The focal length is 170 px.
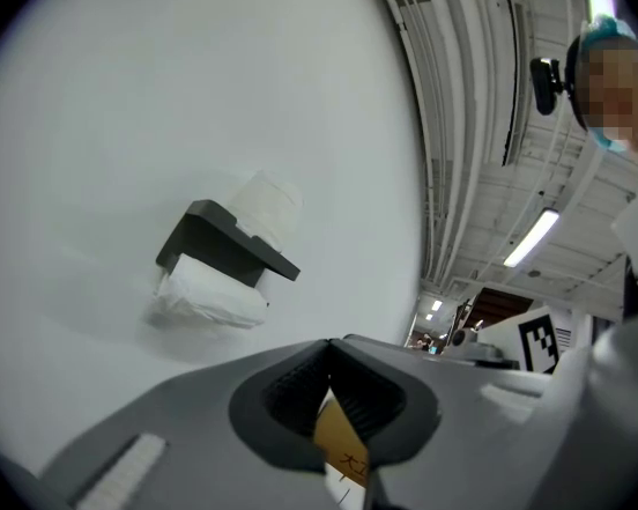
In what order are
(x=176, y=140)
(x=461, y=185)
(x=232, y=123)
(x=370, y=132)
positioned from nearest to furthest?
(x=176, y=140) < (x=232, y=123) < (x=370, y=132) < (x=461, y=185)

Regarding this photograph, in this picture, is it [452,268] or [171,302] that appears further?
[452,268]

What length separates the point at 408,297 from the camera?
7.587 ft

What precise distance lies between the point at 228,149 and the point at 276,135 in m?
0.10

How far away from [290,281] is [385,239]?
62.4 centimetres

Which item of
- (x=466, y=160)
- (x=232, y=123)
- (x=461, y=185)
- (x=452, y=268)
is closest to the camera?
(x=232, y=123)

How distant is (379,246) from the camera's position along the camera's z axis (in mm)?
782

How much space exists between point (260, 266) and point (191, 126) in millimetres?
239

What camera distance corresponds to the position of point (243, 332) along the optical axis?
0.30 meters

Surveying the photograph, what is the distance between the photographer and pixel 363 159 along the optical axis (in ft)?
1.67

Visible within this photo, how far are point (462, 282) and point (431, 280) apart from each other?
2.239 ft

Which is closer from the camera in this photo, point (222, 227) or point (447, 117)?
point (222, 227)

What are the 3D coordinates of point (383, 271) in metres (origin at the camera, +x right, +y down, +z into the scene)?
(0.351, 0.088, 0.916)

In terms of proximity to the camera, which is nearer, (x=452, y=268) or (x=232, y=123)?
(x=232, y=123)

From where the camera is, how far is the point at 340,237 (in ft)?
1.62

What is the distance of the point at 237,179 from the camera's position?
238 millimetres

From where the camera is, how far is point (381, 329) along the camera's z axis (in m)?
1.30

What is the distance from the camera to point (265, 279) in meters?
0.32

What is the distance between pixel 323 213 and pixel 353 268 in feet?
0.89

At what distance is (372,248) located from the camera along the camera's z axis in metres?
0.71

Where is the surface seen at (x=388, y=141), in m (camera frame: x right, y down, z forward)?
(0.302, -0.496, 0.651)

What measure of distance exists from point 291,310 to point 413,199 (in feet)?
4.14

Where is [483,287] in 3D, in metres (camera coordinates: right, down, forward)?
(3.267, 0.635, 2.643)
